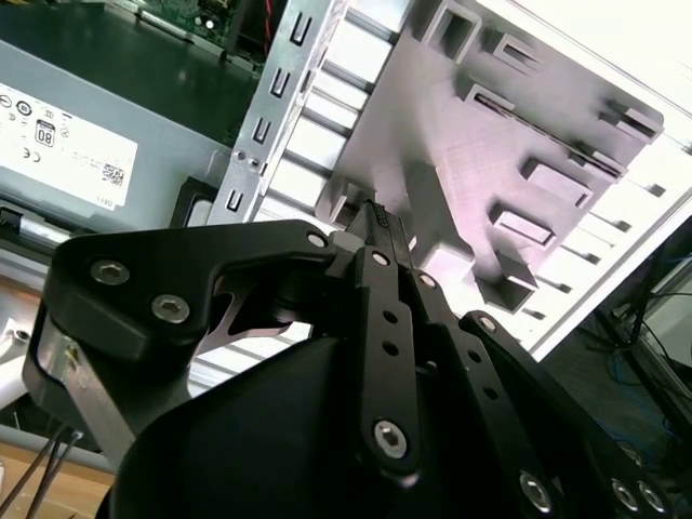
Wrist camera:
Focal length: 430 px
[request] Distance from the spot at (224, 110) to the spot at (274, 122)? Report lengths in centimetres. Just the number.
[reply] 7.2
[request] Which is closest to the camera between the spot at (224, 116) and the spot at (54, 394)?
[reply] spot at (54, 394)
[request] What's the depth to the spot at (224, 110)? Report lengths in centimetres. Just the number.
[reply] 23.9
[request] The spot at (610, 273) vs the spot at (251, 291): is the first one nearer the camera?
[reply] no
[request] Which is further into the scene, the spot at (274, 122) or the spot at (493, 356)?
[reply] spot at (274, 122)
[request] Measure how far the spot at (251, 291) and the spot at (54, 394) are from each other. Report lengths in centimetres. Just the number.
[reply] 4.4
